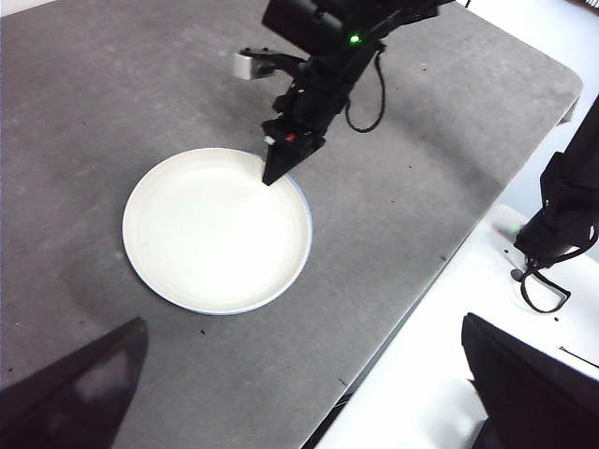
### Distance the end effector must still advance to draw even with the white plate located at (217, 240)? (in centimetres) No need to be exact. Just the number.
37

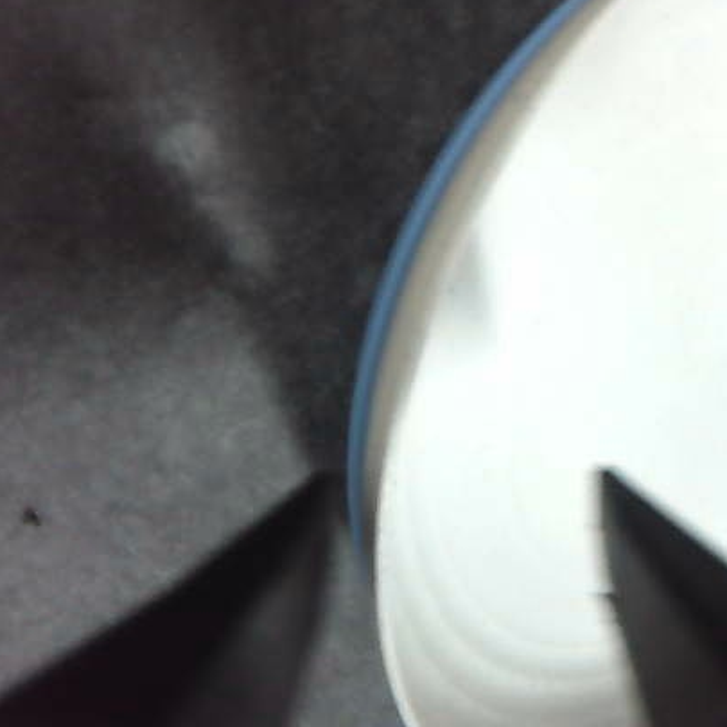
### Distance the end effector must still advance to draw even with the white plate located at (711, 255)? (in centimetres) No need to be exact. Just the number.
7

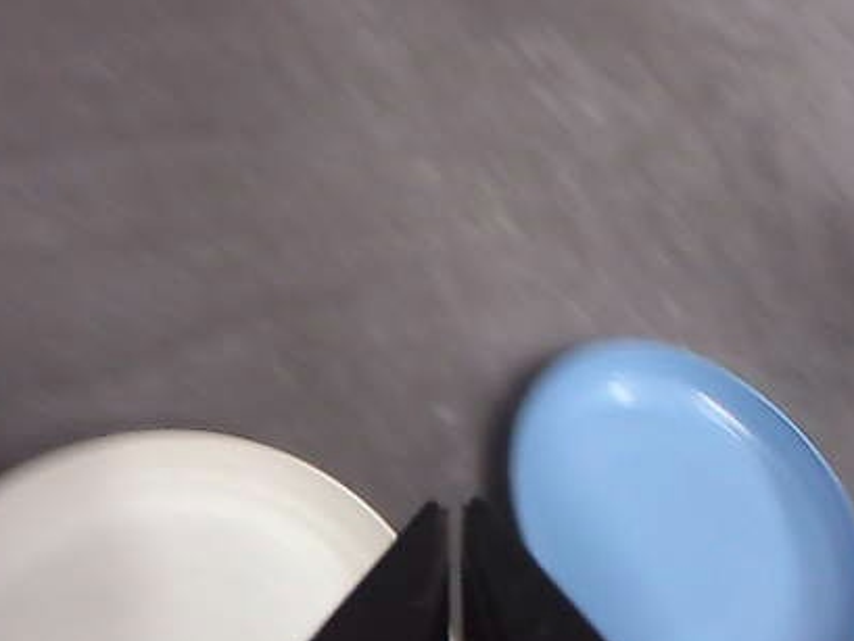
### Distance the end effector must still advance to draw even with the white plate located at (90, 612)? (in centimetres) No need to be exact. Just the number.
18

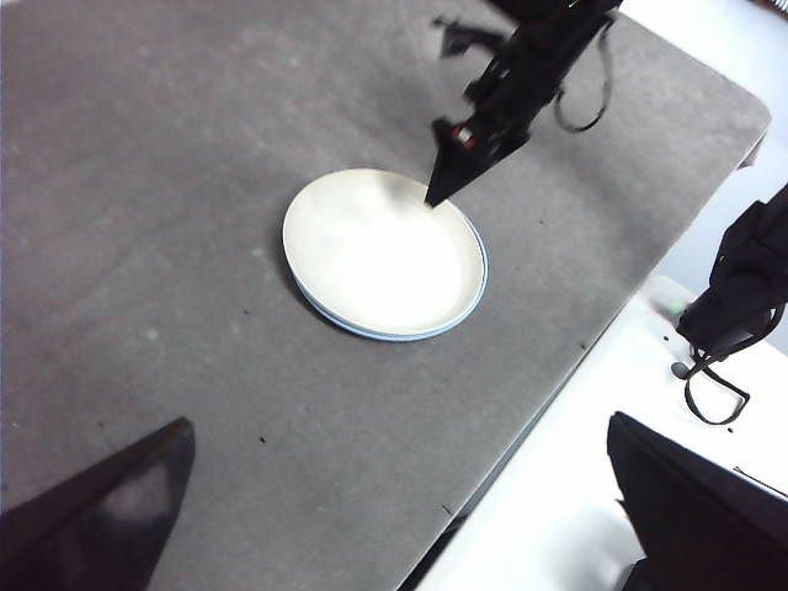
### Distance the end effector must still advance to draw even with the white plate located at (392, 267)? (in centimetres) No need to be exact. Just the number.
43

